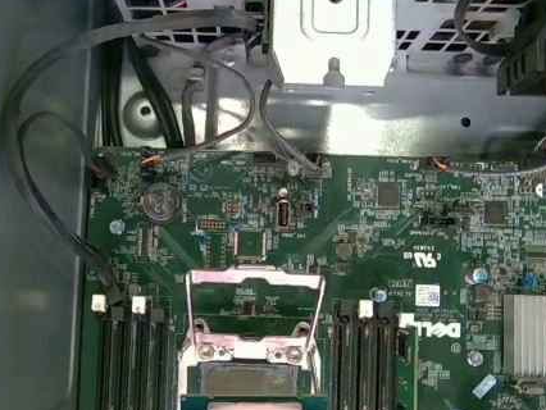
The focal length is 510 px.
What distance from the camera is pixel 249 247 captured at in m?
0.27

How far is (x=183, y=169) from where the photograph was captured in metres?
0.28

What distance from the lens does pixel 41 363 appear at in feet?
0.70

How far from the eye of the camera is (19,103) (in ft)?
0.58

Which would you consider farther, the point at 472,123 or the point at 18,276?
the point at 472,123

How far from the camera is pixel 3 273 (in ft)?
0.58

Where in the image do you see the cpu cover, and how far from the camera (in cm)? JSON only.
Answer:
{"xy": [255, 274], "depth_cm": 23.5}

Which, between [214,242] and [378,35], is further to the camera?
[214,242]

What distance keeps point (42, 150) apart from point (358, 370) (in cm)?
18.8

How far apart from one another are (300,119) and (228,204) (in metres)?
0.07

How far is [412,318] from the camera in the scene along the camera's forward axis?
253mm

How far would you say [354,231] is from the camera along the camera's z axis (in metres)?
0.28

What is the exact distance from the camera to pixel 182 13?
7.85 inches

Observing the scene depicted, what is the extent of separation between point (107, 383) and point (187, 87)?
171mm

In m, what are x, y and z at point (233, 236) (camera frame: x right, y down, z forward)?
(-0.021, 0.017, 0.273)

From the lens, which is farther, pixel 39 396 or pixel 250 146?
pixel 250 146

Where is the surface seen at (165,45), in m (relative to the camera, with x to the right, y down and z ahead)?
(-0.055, -0.081, 0.259)

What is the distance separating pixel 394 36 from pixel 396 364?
16.0 centimetres
